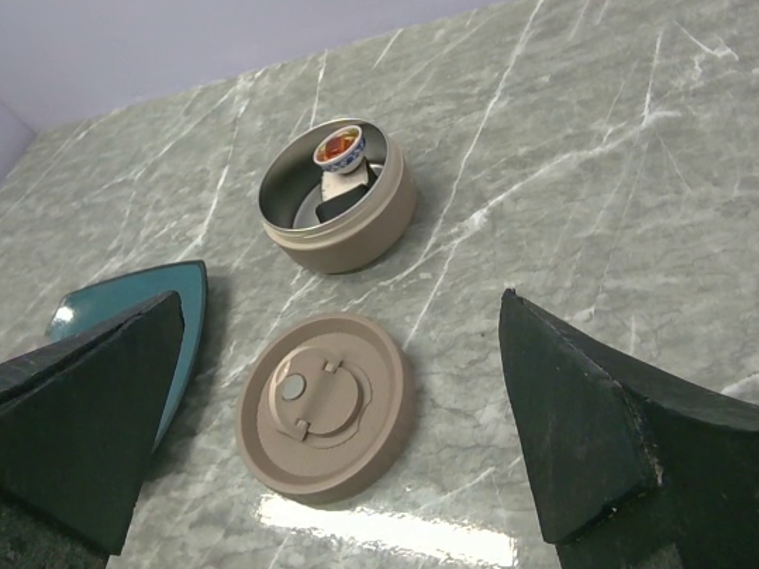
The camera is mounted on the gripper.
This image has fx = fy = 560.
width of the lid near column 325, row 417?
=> 11.1 centimetres
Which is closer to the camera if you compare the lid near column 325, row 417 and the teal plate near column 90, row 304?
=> the lid
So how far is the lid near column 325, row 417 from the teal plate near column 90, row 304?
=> 28.0 centimetres
